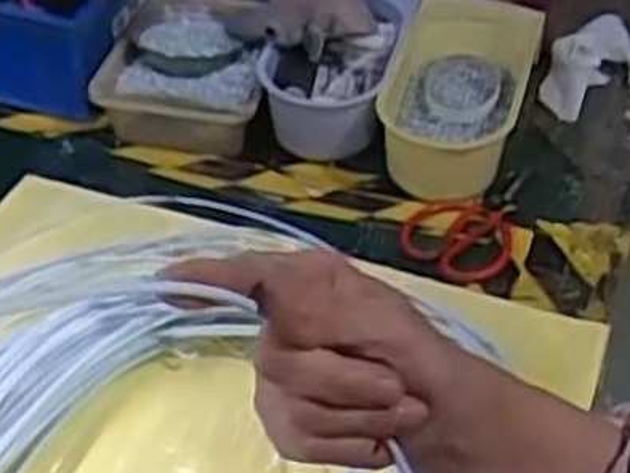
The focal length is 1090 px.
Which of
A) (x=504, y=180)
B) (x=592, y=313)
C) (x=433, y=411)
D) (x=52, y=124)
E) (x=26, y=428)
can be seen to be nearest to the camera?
(x=433, y=411)

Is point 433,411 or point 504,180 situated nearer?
point 433,411

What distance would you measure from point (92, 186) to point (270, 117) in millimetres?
198

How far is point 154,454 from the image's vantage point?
866 mm

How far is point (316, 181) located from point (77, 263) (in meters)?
0.278

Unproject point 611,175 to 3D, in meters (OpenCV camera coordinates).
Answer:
(0.310, -0.064, 1.121)

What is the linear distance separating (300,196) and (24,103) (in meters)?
0.341

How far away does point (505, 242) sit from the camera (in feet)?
3.426

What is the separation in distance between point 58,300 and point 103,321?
64 mm

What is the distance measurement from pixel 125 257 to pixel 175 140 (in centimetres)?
21.1

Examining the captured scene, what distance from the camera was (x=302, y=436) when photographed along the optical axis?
15.73 inches

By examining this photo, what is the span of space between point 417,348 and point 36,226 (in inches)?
29.59

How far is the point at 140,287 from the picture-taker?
899 millimetres

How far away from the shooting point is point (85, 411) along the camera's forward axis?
2.829 ft

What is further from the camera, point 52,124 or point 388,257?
point 52,124

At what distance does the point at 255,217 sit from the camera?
3.569 feet

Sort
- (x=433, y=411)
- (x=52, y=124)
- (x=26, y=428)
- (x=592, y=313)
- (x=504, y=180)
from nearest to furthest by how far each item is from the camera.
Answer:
(x=433, y=411)
(x=26, y=428)
(x=592, y=313)
(x=504, y=180)
(x=52, y=124)

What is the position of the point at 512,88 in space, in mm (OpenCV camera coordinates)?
(208, -156, 1138)

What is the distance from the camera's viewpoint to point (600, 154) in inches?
45.13

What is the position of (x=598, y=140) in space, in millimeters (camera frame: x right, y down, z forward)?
(308, -105, 1166)

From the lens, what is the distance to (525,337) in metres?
0.951

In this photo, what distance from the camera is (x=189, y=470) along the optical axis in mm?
866

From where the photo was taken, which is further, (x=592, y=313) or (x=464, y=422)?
(x=592, y=313)
